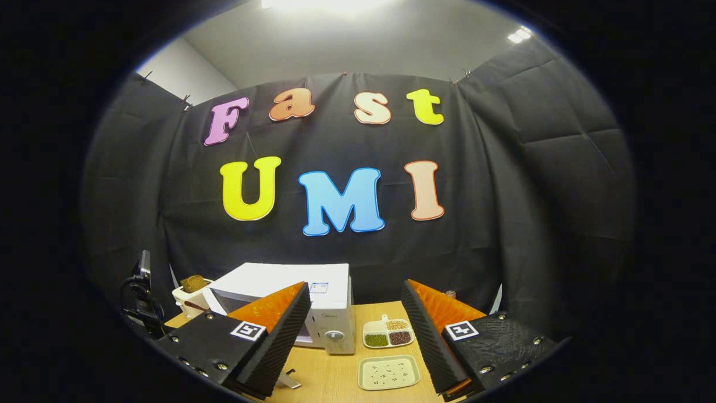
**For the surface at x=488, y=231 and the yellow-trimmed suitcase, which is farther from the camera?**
I can't tell, because I don't see any yellow-trimmed suitcase.

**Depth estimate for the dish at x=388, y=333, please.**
0.445 meters.

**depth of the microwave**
0.330 meters.

